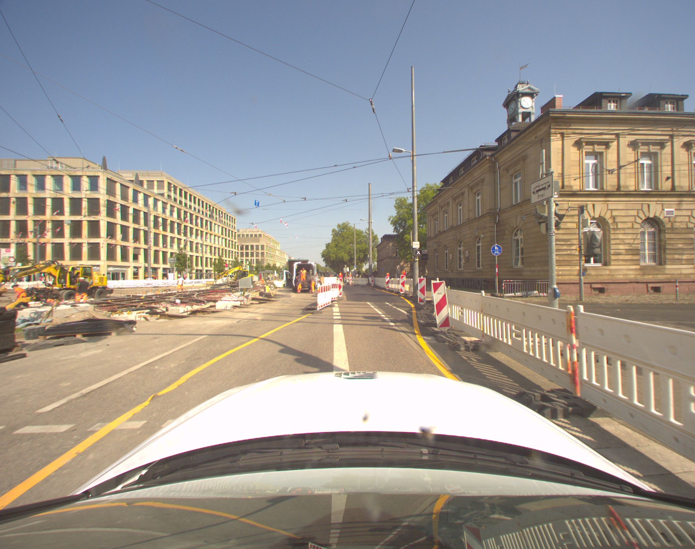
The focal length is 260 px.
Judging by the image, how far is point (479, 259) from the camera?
22278 mm

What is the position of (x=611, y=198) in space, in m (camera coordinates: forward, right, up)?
(15.01, 14.97, 4.26)

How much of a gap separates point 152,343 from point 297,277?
16.9 m

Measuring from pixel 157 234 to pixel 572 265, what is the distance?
70257mm

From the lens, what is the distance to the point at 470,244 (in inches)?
912

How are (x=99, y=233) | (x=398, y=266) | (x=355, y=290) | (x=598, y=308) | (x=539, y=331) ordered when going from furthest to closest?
1. (x=398, y=266)
2. (x=99, y=233)
3. (x=355, y=290)
4. (x=598, y=308)
5. (x=539, y=331)

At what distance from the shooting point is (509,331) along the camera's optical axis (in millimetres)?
4121

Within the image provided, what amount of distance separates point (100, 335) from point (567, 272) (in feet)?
67.0

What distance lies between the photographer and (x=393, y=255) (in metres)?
63.1

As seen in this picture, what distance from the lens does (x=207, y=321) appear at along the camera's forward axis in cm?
826

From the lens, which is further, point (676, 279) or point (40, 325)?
point (676, 279)

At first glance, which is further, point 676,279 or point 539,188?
point 676,279

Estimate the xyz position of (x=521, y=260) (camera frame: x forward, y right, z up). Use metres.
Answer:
(17.89, 11.60, 0.86)

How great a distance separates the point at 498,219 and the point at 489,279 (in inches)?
179

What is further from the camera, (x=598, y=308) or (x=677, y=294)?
(x=677, y=294)

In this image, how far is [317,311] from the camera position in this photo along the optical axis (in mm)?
9944

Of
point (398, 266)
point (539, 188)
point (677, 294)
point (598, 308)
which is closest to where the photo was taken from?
point (539, 188)

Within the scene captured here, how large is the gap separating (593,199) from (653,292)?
6335mm

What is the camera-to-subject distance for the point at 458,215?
84.8 feet

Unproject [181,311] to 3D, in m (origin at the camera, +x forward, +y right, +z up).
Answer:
(11.74, -7.70, -1.74)

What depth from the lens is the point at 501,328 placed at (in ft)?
14.4

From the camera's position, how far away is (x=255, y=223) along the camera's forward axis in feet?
63.2

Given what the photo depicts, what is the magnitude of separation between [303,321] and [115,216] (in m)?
56.9
